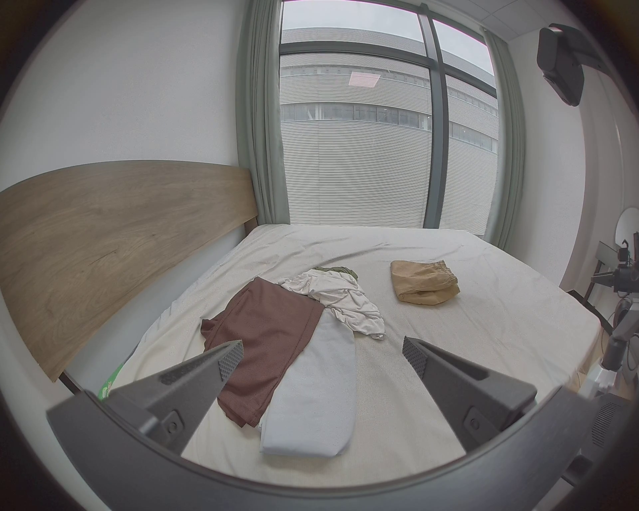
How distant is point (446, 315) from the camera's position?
0.444m

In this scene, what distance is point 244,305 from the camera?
41.5cm

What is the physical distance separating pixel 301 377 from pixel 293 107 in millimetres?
1714

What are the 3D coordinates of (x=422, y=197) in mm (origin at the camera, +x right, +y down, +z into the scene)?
(981, -552, 1430)

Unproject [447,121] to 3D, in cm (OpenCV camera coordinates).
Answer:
(110.5, -115.2, 102.1)

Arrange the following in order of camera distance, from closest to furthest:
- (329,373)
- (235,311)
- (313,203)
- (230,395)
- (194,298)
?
(230,395)
(329,373)
(235,311)
(194,298)
(313,203)

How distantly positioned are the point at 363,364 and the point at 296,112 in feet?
5.500

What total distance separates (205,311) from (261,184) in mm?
1096

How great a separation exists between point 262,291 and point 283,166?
43.37 inches

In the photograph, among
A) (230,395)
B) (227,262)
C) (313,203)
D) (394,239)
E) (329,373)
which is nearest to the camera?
(230,395)

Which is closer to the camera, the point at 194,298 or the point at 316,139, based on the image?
the point at 194,298

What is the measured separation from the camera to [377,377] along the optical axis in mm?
301

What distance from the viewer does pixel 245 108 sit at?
100.1 centimetres

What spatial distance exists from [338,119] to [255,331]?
1.572m

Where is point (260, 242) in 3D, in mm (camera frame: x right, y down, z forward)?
(-354, -82, 1011)

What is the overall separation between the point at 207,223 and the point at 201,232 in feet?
0.220

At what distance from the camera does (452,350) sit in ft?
1.093

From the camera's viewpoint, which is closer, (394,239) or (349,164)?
(394,239)

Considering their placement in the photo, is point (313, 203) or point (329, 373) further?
point (313, 203)

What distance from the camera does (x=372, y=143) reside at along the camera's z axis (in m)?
1.262

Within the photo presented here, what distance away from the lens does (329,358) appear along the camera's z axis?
1.111ft

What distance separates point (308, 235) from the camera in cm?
113.5

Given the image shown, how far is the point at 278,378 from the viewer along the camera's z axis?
272 millimetres
